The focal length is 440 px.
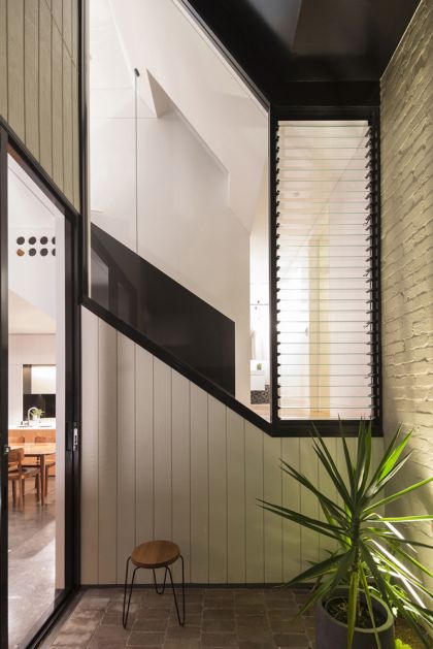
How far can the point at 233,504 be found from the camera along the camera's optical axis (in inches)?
112

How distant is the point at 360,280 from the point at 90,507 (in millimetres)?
2399

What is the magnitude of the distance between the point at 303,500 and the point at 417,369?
44.7 inches

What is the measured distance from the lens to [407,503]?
96.7 inches

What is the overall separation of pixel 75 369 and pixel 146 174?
306cm

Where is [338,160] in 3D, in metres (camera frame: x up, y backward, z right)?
(1.15, -3.12, 0.86)

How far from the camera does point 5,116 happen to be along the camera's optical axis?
6.07 feet

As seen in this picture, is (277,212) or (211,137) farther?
(211,137)

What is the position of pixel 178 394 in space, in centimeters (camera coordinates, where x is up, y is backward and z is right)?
(-45, -286, -24)

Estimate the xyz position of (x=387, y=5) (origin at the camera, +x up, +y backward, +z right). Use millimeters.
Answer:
(1611, -2250, 863)

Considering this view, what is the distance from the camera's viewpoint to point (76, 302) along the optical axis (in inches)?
111

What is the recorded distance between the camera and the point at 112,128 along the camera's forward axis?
16.6ft

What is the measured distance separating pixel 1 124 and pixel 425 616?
8.69ft

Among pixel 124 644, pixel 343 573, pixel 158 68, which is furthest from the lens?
pixel 158 68

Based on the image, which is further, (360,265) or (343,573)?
(360,265)

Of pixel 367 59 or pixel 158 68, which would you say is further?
pixel 158 68

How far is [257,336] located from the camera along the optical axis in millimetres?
14219

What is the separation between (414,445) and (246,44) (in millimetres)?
2612

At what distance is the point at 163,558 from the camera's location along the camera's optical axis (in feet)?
7.59

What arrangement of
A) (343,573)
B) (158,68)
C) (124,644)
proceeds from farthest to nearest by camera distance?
(158,68)
(124,644)
(343,573)

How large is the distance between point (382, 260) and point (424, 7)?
1339 millimetres

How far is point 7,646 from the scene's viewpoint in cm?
187

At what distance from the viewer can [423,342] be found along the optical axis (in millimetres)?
2262
